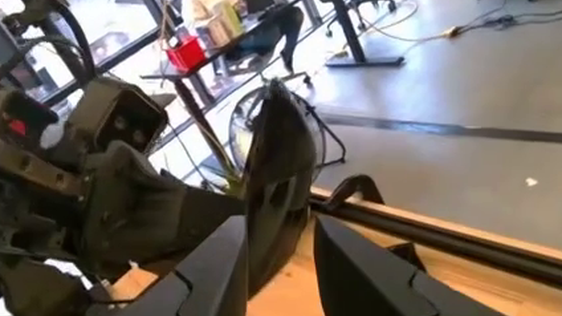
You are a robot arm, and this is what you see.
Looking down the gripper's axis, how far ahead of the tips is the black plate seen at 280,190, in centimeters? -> 3.1
